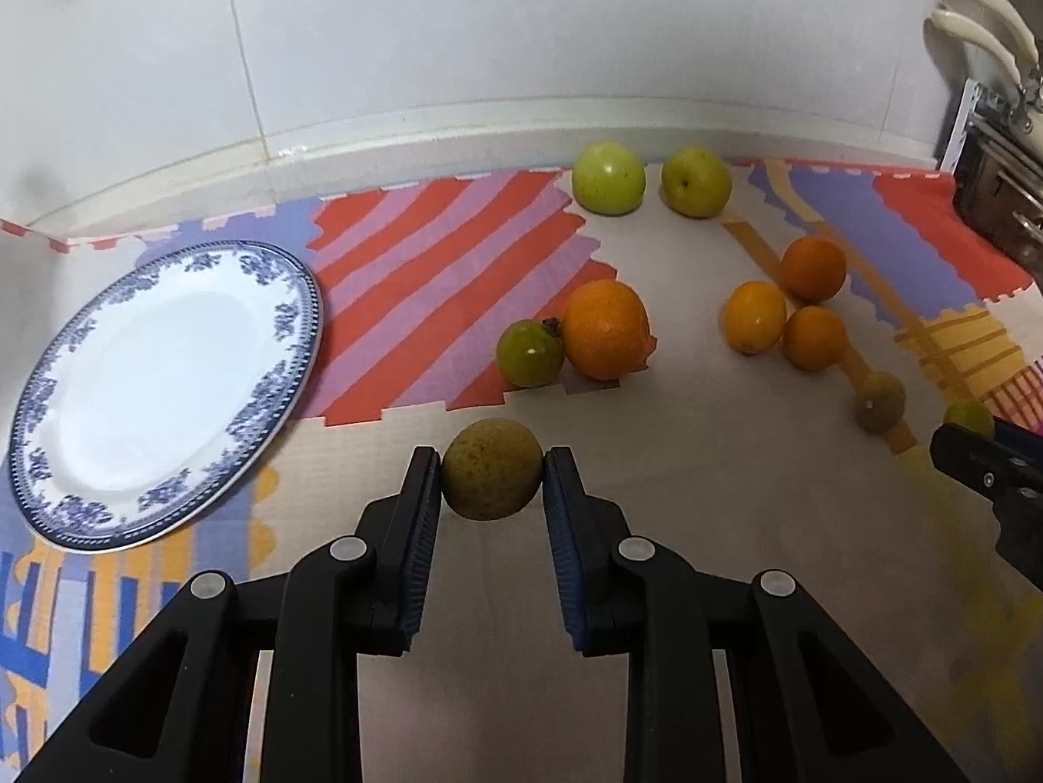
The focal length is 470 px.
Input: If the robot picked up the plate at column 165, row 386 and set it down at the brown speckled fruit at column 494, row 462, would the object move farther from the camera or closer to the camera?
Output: Closer.
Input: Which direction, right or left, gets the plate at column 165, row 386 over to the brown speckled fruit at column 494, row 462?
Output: Right.
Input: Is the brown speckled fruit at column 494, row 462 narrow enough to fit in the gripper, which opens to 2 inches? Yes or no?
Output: Yes.
